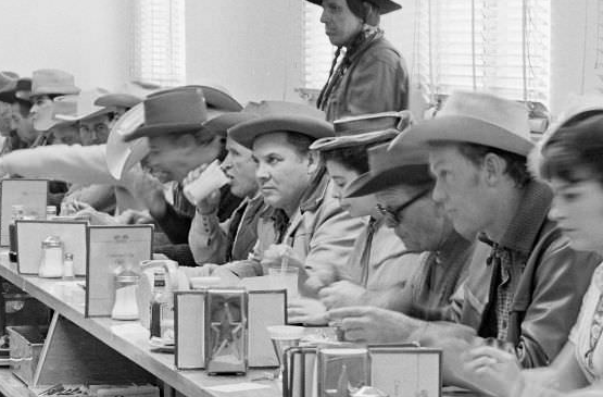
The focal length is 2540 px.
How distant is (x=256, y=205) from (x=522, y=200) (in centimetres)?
377

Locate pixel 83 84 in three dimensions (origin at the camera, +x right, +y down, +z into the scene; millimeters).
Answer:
(-1913, -999, 22293)

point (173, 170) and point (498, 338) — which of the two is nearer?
point (498, 338)

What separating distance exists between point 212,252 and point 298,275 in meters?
2.77

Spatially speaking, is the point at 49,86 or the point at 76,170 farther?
the point at 49,86

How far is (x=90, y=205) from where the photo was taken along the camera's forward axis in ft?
41.7

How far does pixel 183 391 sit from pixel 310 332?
528 mm

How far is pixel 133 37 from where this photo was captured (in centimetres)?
2223

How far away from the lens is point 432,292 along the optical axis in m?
6.63

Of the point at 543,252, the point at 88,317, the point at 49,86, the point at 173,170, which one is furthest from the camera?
the point at 49,86

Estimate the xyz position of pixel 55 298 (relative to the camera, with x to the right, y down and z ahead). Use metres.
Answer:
(-0.79, 0.32, 8.18)

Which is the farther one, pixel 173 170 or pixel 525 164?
pixel 173 170

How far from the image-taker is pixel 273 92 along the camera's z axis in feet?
53.0

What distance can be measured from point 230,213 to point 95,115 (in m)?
3.24

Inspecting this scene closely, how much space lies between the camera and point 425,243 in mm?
6598

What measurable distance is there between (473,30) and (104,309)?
3.97m

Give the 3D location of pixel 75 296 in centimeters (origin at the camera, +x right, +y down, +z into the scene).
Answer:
(-73, 31, 819)

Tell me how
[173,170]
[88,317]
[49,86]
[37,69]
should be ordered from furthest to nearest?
[37,69] > [49,86] > [173,170] > [88,317]

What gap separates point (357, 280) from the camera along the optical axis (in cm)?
743

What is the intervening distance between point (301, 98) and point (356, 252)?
8.02 m

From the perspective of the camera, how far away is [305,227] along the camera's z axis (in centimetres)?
836

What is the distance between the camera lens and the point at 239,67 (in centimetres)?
1688

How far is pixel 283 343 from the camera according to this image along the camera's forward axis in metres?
5.59
